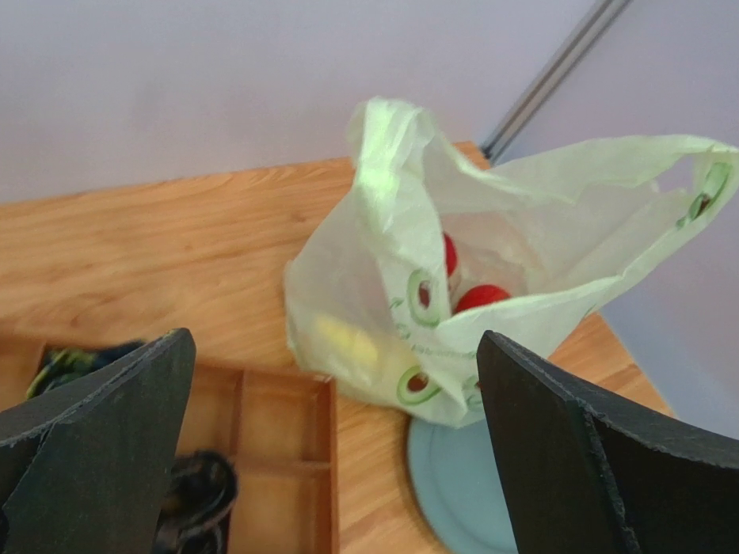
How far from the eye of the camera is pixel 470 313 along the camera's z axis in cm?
39.4

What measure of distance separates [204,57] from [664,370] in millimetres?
778

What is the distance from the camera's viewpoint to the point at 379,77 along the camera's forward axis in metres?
0.643

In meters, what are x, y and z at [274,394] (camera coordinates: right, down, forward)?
(-0.095, 0.117, 0.505)

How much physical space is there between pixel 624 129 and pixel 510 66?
7.53 inches

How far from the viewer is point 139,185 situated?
57.8 cm

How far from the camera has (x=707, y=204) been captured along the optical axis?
16.17 inches

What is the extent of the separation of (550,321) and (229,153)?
41.0cm

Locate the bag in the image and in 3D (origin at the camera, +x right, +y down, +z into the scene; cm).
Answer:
(377,254), at (0.5, -1.5, 34.4)

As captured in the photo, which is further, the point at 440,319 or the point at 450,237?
the point at 450,237

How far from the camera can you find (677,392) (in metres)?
0.804

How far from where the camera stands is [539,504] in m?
0.107

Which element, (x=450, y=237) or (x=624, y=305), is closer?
(x=450, y=237)

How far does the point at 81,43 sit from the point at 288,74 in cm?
21.4

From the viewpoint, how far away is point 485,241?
0.621 m

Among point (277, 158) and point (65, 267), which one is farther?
point (277, 158)

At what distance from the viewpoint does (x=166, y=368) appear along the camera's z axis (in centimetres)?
12.3

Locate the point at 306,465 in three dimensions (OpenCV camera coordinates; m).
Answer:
(-0.056, 0.165, 0.443)
